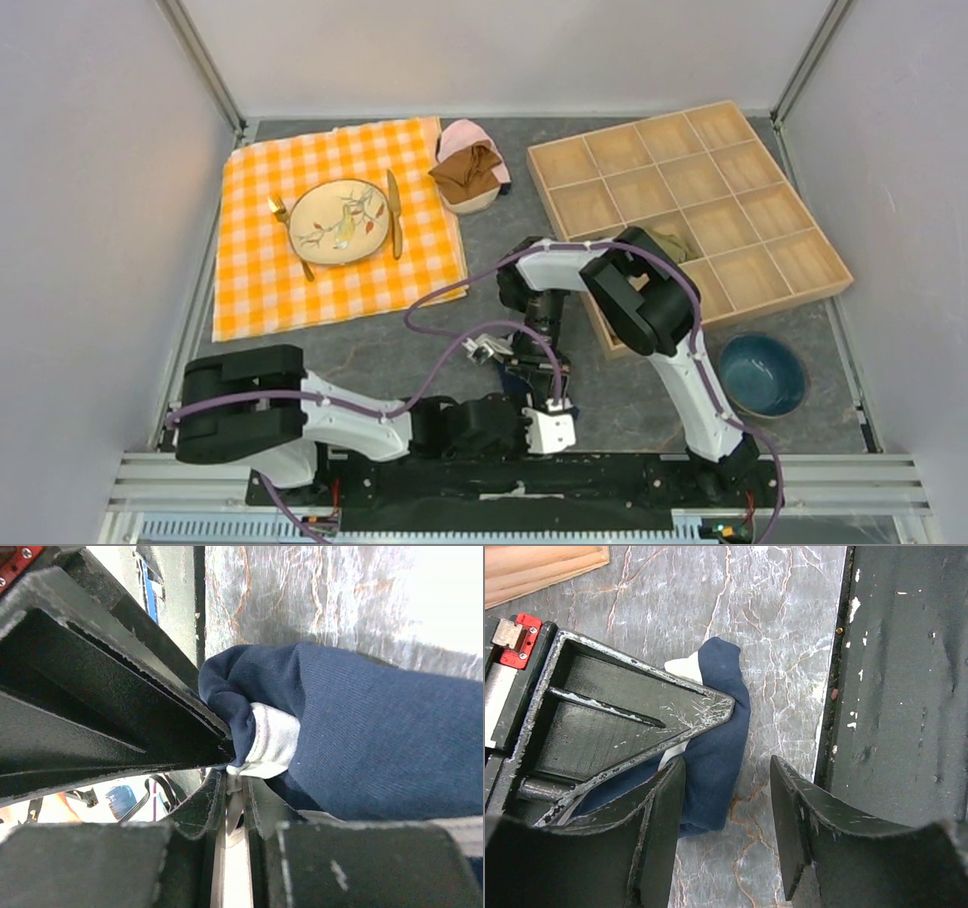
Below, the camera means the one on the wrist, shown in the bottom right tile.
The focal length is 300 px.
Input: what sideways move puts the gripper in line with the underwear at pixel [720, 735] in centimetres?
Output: That's 0.3 cm to the left.
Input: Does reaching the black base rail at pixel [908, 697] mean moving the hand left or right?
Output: Right for the black base rail at pixel [908, 697].
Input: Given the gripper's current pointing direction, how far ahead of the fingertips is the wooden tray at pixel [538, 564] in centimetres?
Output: Roughly 12.2 cm ahead of the tips.
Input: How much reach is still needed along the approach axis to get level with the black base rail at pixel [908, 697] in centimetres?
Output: Around 1.9 cm forward.
